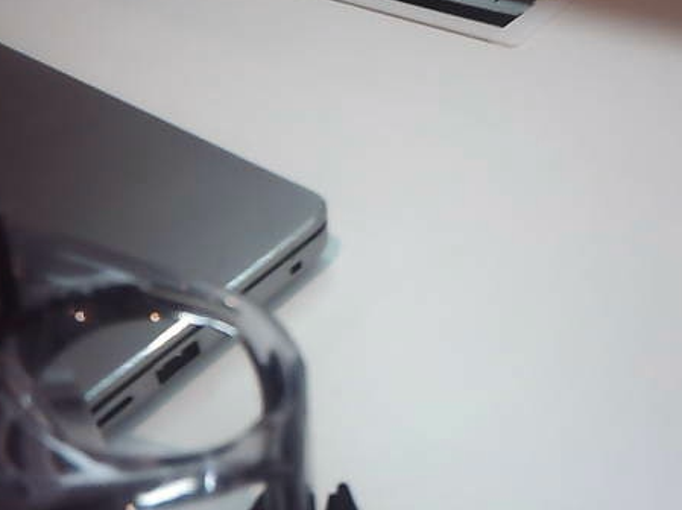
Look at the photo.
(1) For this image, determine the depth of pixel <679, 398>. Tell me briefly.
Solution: Around 175 mm.
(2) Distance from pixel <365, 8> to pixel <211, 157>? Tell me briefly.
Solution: approx 176 mm
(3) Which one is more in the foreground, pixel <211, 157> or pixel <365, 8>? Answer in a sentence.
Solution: Pretty sure it's pixel <211, 157>.
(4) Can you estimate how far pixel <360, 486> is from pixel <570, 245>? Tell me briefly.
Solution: Looks like 106 mm.
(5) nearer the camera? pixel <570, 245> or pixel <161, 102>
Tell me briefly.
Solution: Closer: pixel <570, 245>
